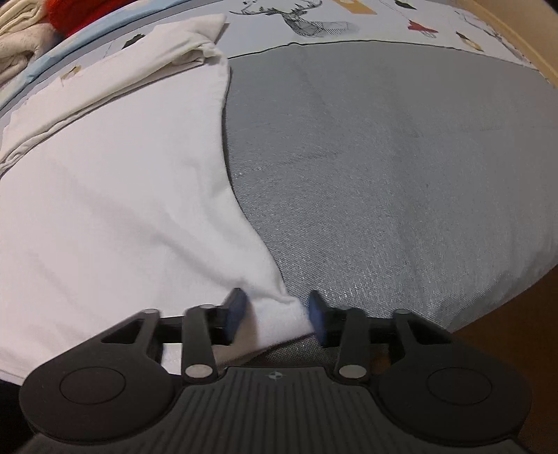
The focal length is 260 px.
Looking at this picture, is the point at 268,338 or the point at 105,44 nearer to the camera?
the point at 268,338

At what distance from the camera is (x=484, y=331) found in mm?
158

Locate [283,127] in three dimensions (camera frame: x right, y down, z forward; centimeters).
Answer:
(0.7, -10.2, 23.5)

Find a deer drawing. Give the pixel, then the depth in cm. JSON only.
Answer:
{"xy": [296, 17], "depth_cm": 33.6}

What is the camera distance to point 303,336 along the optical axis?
149 millimetres

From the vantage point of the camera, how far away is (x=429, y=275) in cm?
17.5

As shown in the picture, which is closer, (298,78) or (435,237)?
(435,237)

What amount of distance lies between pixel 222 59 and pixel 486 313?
410 millimetres

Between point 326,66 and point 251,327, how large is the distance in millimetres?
300

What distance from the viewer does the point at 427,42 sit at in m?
0.307

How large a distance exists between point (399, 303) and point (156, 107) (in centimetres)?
31.8

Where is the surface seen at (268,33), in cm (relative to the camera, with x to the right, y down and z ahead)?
(-1.2, -31.1, 31.5)

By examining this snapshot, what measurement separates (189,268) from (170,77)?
263 mm

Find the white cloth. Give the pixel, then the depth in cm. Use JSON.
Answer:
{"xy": [122, 195], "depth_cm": 21.6}

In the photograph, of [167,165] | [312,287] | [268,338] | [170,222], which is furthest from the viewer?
[167,165]

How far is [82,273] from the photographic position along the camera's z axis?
0.187 m

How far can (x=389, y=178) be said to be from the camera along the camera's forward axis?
0.206 meters

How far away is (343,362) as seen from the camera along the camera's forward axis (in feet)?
0.202

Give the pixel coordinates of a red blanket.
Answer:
(80, 8)

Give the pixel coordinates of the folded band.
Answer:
(139, 56)

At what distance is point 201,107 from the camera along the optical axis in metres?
0.248
